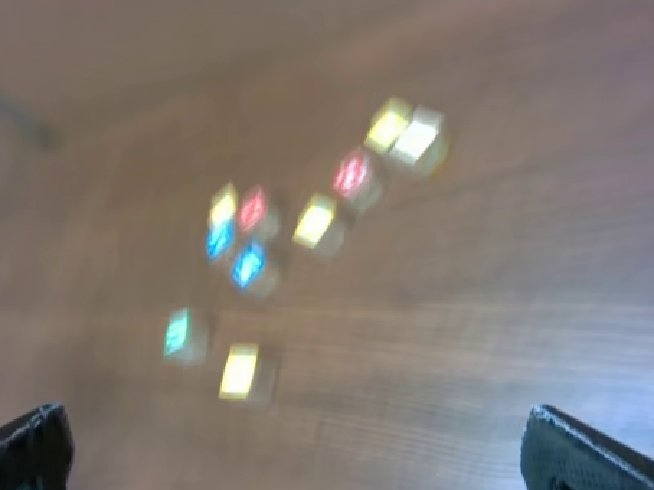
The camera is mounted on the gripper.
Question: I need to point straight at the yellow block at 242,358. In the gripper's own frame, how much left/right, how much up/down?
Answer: 1.7 in to the left, 6.3 in down

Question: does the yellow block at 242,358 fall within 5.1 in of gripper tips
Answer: No

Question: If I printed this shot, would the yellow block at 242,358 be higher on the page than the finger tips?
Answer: Yes

